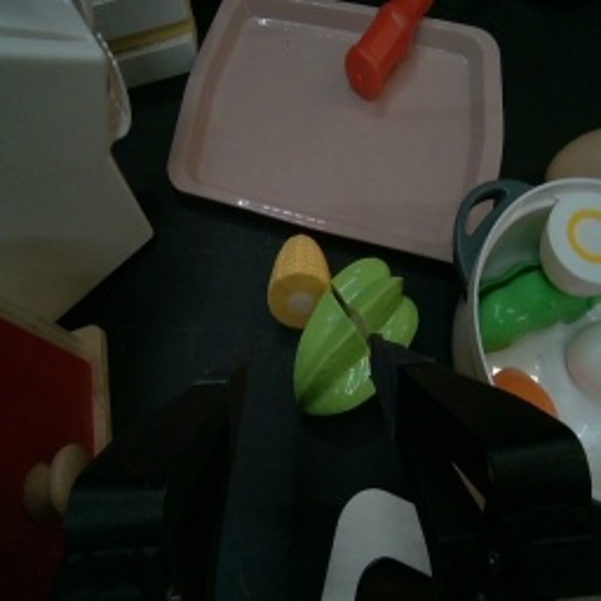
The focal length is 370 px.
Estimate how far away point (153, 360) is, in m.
0.223
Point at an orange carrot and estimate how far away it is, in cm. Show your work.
Location: (390, 41)
Edge pixels: (367, 30), (405, 54)
Size in pixels = √((405 - 367)² + (54 - 30)²) = 45 px
Physical size ≈ 2.9 cm
Distance from the camera = focal length · physical size / size in pixels = 370 · 2.9 / 45 = 23.8 cm
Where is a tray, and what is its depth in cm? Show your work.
Location: (306, 130)
Edge pixels: (188, 78), (500, 154)
Size in pixels = √((500 - 188)² + (154 - 78)²) = 321 px
Physical size ≈ 21.9 cm
Distance from the camera = focal length · physical size / size in pixels = 370 · 21.9 / 321 = 25.2 cm
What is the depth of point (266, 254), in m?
0.237
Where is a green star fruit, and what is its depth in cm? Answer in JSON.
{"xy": [355, 353], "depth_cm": 18.1}
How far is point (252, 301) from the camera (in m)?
0.229
